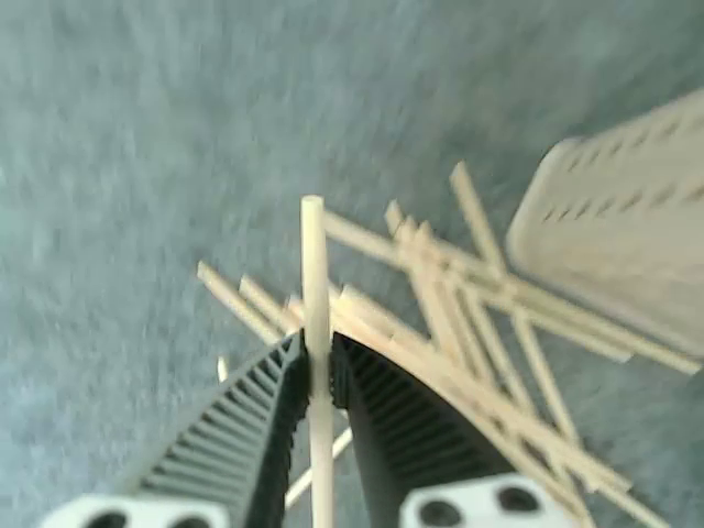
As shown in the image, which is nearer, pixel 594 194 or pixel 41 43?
pixel 594 194

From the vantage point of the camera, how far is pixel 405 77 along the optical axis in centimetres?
26.0

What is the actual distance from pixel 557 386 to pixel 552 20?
19.7cm

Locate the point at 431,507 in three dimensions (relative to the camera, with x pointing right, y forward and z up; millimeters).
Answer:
(12, 74, -36)

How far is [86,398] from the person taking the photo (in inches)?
10.33

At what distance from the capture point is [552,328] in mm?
275

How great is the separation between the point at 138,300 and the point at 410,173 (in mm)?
158

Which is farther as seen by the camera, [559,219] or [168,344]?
[168,344]

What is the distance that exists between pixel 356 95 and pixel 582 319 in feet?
0.567

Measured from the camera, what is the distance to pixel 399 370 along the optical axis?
116mm

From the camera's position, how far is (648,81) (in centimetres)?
26.9

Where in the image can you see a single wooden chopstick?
(314, 265)

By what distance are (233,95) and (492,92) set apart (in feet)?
0.444

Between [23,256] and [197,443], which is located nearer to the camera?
[197,443]

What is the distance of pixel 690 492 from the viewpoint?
28.5cm

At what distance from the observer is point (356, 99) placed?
0.259 m

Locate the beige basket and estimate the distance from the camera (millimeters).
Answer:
(627, 248), 172 millimeters

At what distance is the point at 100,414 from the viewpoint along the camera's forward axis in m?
0.263

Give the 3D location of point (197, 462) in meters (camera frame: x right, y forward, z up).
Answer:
(-0.026, 0.085, -0.034)
